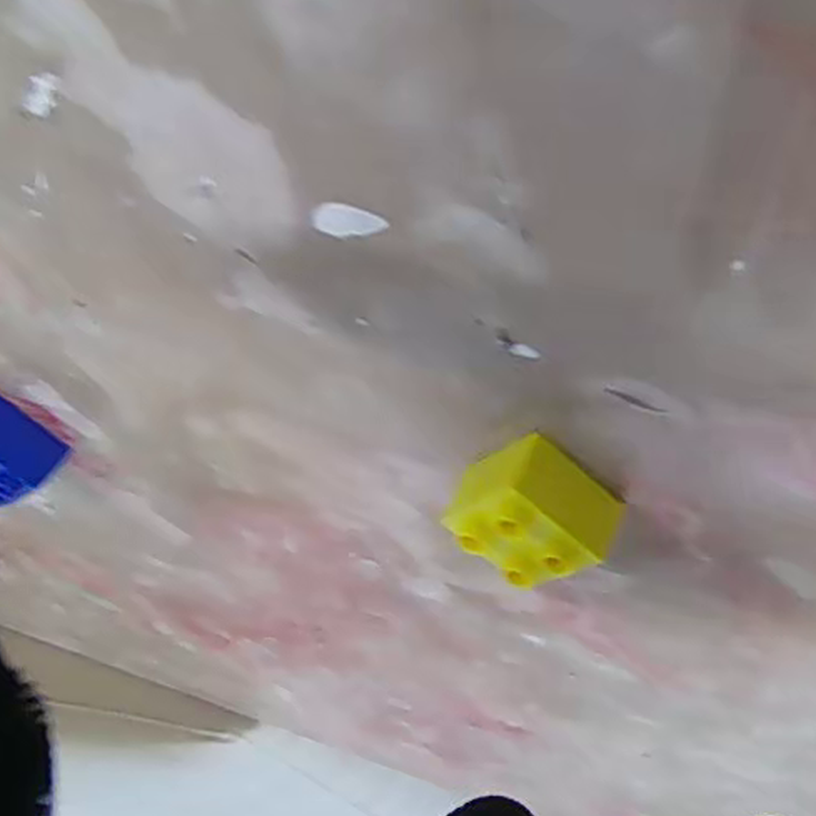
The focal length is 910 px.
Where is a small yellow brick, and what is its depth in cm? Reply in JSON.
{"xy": [534, 514], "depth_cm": 22.2}
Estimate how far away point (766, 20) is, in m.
0.14
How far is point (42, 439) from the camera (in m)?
0.31
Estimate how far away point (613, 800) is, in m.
0.42
